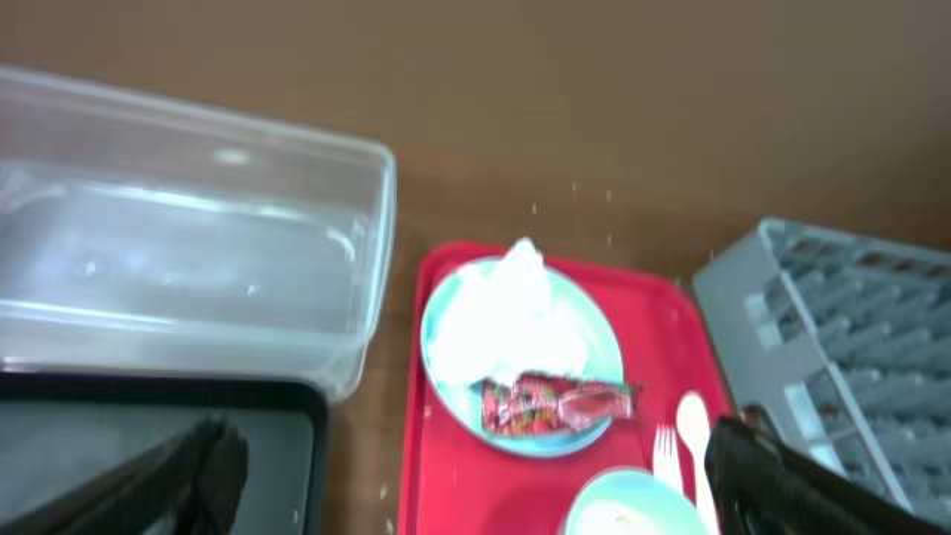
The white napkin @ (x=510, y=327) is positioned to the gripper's right.
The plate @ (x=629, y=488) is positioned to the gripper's right.
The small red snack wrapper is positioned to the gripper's right.
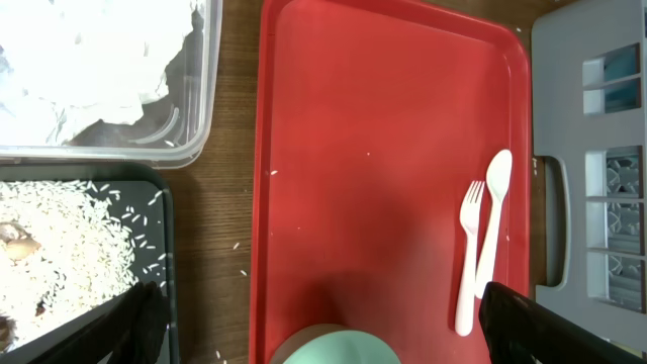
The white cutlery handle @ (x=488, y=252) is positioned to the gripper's right.
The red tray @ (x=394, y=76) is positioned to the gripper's right.
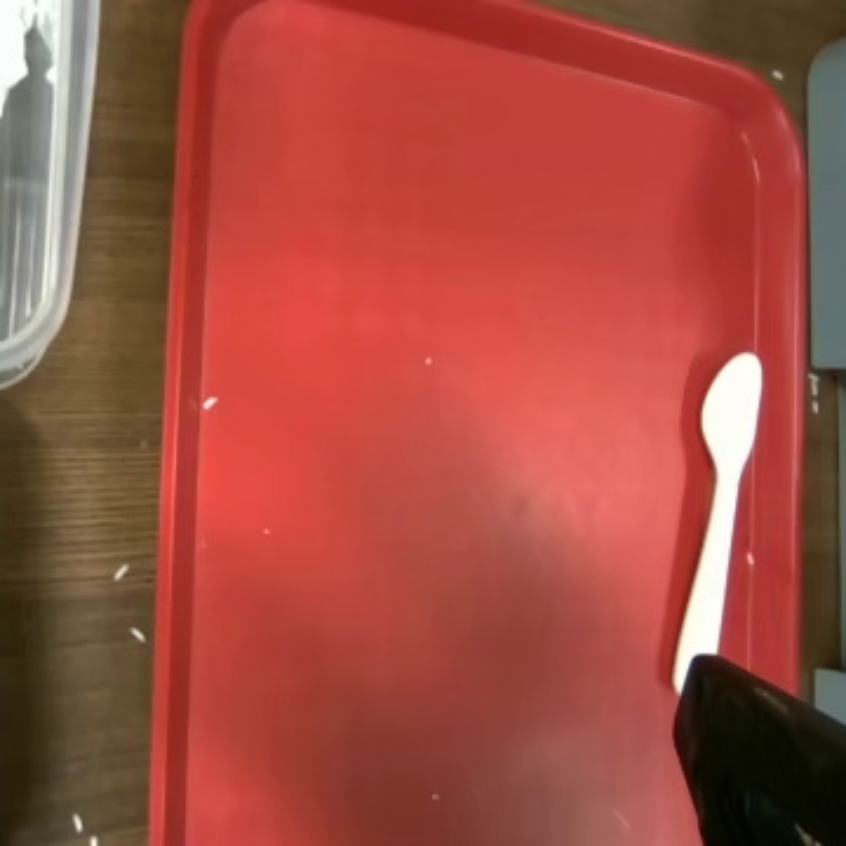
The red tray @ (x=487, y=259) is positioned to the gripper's right.
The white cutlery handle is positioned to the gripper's right.
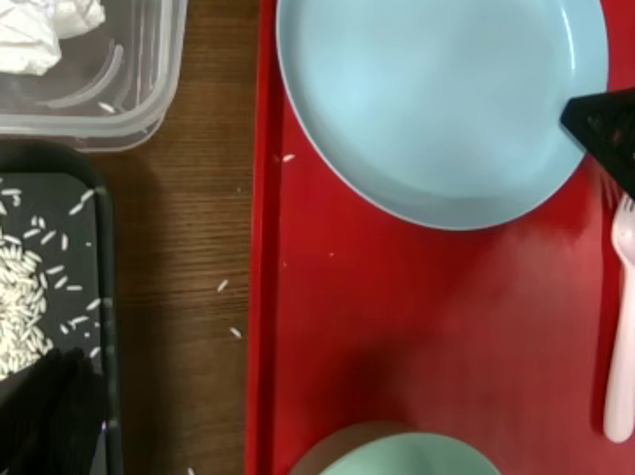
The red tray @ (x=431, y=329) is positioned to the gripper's right.
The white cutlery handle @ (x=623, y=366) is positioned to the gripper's right.
